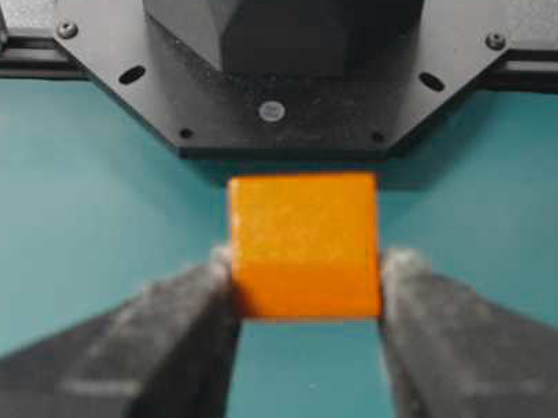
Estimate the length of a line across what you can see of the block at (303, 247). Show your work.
Real size ≈ 2.5 cm
Edges: (233, 250), (378, 244)
Size in pixels = sqrt((378 - 233)^2 + (250 - 244)^2) = 145 px
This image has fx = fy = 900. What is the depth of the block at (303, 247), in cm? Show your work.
Distance = focal length * real size / size in pixels = 900 * 2.5 / 145 = 15.5 cm
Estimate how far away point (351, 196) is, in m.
0.15
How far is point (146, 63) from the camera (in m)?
0.35
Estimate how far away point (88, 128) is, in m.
0.36
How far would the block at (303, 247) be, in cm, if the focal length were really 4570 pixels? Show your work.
Distance = focal length * real size / size in pixels = 4570 * 2.5 / 145 = 78.8 cm
